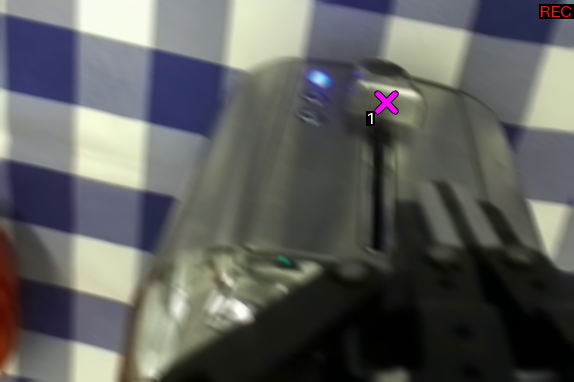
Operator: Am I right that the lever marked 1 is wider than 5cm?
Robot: no
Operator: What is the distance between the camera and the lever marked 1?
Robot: 27.1cm
